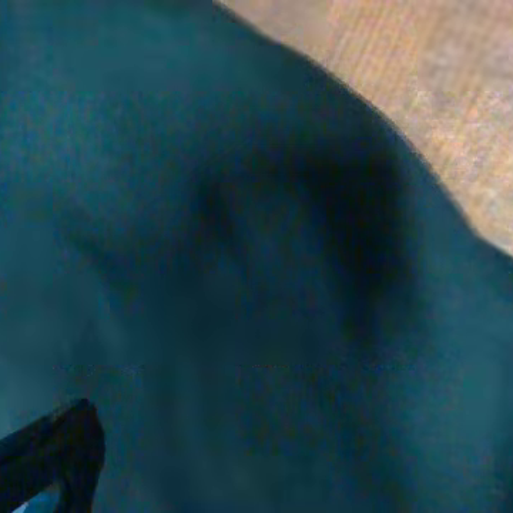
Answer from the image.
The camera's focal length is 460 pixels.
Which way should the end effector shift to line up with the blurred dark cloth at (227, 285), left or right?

Left.

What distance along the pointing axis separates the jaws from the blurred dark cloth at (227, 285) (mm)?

~47 mm.

